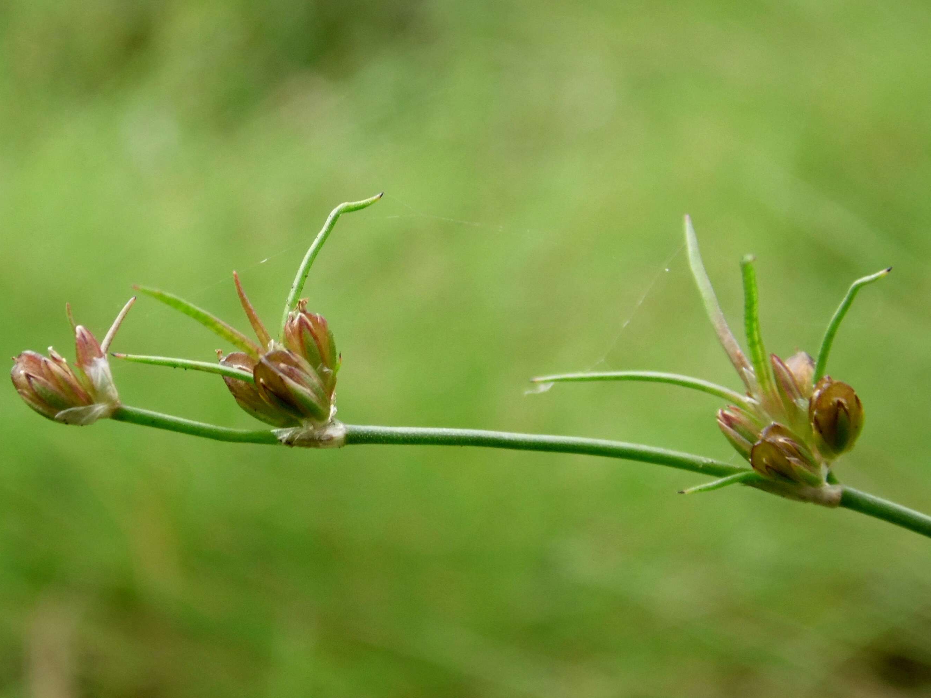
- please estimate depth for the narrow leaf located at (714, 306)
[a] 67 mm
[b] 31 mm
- a
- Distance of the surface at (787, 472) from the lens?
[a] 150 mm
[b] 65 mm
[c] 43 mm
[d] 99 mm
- b
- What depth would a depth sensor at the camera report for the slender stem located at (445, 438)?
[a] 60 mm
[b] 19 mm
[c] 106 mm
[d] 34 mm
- a
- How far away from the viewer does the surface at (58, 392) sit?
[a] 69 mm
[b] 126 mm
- a
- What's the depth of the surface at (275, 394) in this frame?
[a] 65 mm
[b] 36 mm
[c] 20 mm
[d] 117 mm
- a
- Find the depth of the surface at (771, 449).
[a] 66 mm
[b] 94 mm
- a
